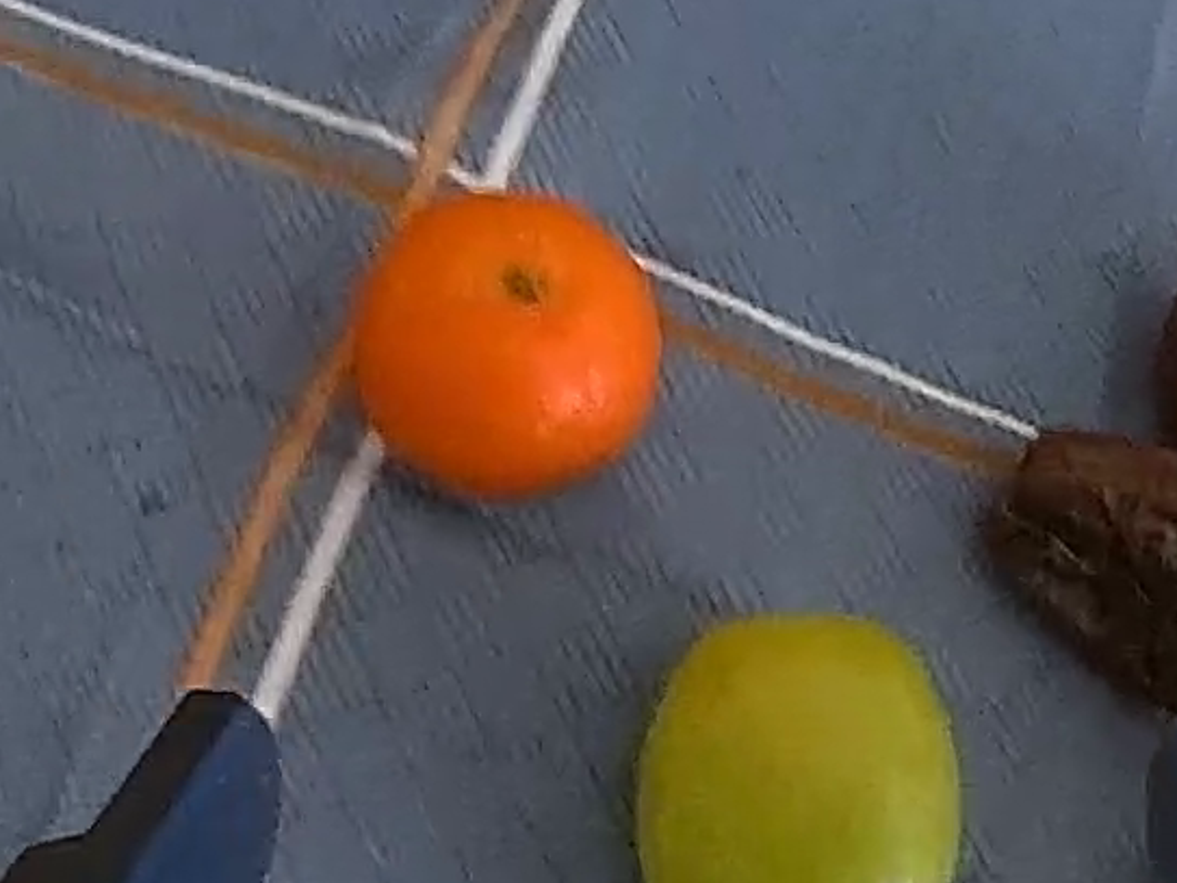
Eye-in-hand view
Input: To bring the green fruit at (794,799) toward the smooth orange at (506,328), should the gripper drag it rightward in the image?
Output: no
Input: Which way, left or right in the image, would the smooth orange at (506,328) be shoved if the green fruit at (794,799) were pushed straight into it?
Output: left
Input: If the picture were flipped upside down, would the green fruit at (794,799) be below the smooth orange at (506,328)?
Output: no
